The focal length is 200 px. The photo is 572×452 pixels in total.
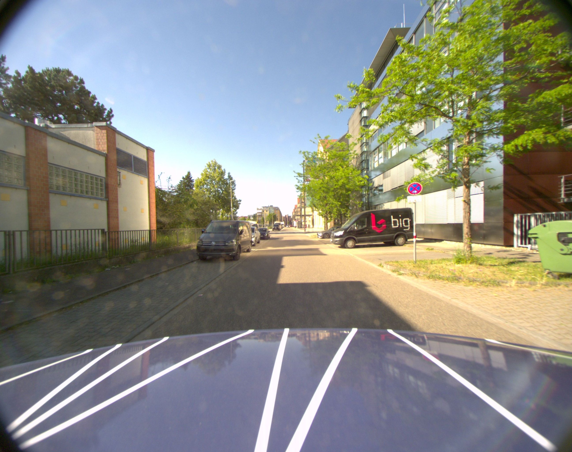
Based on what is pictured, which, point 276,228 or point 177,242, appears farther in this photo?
point 276,228

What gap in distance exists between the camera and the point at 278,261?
31.3 feet

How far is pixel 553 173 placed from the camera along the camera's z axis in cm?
951

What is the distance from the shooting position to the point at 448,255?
31.1 ft

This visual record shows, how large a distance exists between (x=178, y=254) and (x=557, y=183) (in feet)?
64.5

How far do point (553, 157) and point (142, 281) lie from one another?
59.2 ft

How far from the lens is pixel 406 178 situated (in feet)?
57.1

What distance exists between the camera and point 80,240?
796cm

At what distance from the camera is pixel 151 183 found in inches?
477

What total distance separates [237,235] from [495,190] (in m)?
10.9

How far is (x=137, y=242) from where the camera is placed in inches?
432

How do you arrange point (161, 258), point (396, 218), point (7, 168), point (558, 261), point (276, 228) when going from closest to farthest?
point (558, 261), point (7, 168), point (161, 258), point (396, 218), point (276, 228)

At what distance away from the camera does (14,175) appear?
20.1ft

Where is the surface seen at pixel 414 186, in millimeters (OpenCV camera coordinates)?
(4232, -1373, 6662)

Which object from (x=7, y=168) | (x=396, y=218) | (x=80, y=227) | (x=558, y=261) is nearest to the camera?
(x=558, y=261)

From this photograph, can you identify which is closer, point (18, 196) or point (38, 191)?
point (18, 196)

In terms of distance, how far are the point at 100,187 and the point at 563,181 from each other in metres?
21.3

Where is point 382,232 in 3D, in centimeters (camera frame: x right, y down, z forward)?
(618, 28, 1303)

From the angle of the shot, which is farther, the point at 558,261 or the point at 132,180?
the point at 132,180

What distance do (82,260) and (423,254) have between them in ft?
47.2

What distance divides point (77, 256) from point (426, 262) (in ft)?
39.6

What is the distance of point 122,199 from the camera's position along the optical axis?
10081mm

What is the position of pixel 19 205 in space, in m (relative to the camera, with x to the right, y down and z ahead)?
(-8.29, -0.70, 6.21)
